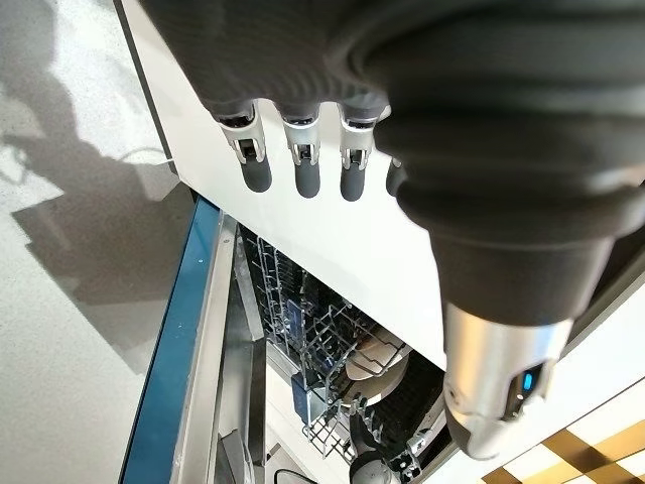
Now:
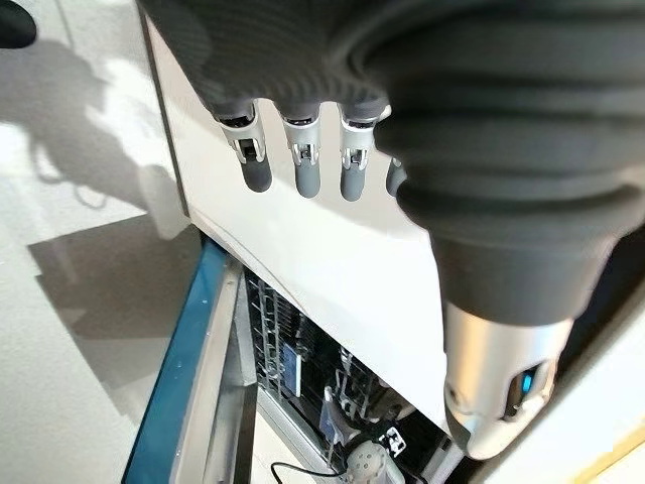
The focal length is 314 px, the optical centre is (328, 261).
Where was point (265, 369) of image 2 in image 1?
[271, 324]
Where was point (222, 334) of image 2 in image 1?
[221, 293]
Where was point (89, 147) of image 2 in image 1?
[59, 101]
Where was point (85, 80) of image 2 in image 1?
[43, 22]
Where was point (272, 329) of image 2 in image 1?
[275, 286]
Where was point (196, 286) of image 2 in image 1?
[190, 247]
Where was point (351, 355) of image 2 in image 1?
[352, 305]
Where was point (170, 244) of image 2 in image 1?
[161, 205]
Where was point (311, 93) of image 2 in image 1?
on the gripper
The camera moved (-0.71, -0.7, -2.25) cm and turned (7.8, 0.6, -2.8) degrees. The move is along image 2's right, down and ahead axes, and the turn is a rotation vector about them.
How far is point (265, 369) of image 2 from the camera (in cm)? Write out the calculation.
Same point in image 1: (271, 324)
Lens distortion: small
Without the rotation = (271, 324) rotated by (-7.8, -0.6, 2.8) degrees = (261, 367)
Disparity in x = 261 − 265 = -4 px, too small to triangulate
Estimated depth ≈ 83.1 cm
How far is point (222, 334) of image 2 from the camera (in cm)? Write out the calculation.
Same point in image 1: (221, 293)
Lens distortion: small
Without the rotation = (221, 293) rotated by (-7.8, -0.6, 2.8) degrees = (212, 332)
Disparity in x = 212 − 222 = -10 px
Pixels from centre = 212 − 328 = -116 px
Depth = (focal length × move right − pixels from centre × move ahead) ÷ disparity = (314 × (-0.71) − (-116) × (-2.25)) ÷ (-10) = (-222.94 − 261) ÷ (-10) = -483.94 ÷ (-10) = 48.4 cm
